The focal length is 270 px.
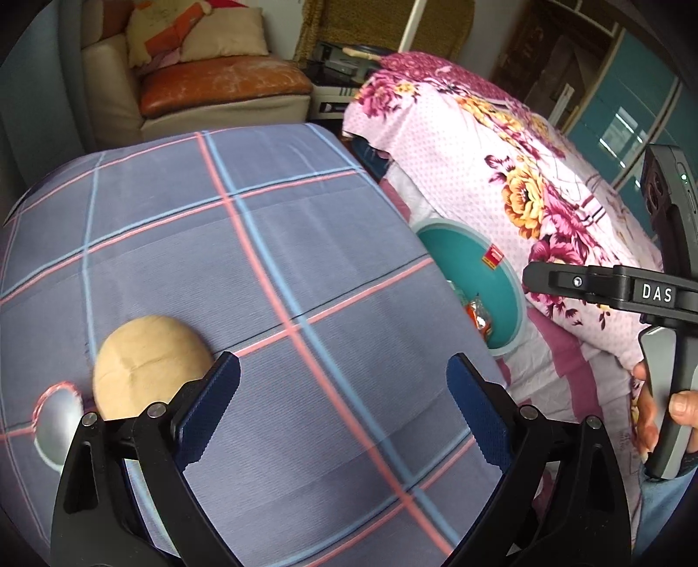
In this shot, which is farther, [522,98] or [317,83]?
[522,98]

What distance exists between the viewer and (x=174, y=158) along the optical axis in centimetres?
27.2

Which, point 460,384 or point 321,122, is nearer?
point 460,384

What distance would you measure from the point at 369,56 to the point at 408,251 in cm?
127.5

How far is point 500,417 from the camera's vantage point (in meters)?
0.065

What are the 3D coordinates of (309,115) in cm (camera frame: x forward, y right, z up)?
(114.8, -16.1, 84.2)

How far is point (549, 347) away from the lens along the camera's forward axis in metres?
0.375

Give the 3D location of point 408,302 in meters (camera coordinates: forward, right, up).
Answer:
(0.239, 0.061, -0.016)

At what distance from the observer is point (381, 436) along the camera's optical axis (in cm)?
17.0

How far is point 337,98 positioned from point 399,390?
1.395 m

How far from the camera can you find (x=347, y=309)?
221 mm

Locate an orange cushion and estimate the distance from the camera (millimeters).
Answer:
(218, 83), 647 millimeters

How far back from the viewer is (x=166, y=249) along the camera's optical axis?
0.675ft

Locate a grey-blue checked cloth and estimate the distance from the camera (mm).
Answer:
[284,218], 255 mm

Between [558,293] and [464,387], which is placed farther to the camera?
[558,293]

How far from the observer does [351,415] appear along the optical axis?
0.174 m

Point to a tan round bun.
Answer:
(148, 362)

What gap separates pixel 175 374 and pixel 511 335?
0.410 meters

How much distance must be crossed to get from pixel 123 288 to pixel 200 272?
7.5 centimetres

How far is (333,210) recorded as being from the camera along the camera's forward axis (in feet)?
0.911
